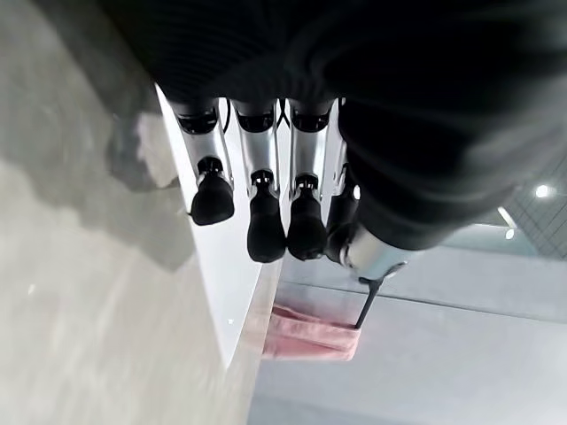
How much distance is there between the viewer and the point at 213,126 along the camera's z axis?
0.113m

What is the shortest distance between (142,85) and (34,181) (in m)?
0.048

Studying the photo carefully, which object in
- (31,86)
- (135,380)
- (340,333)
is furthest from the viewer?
(340,333)

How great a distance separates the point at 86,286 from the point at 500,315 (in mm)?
1150

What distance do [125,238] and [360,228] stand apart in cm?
8.8

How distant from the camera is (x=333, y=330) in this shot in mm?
903

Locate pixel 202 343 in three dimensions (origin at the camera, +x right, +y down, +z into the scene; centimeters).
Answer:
(-6.5, 8.6, 20.8)

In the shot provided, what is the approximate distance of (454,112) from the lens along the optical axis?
4.9 cm

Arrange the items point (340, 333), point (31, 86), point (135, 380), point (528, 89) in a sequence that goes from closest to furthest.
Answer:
point (528, 89)
point (31, 86)
point (135, 380)
point (340, 333)

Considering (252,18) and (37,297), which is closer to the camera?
(252,18)

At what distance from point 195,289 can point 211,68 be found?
0.143 m

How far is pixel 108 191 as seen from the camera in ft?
0.307

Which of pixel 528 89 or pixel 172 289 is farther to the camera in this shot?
pixel 172 289

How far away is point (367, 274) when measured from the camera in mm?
105

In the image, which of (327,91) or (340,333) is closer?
(327,91)

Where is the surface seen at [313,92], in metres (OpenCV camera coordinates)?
(0.006, -0.033, 0.067)

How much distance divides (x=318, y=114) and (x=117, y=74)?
3.06 inches

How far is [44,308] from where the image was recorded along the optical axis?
8.3 cm

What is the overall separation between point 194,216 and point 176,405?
144 mm

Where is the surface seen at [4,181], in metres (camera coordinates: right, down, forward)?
(-0.067, -0.011, 0.064)

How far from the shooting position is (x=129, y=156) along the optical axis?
0.324 feet

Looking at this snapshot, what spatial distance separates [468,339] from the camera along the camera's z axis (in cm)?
89.1

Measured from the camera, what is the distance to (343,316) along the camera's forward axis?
2.948 feet
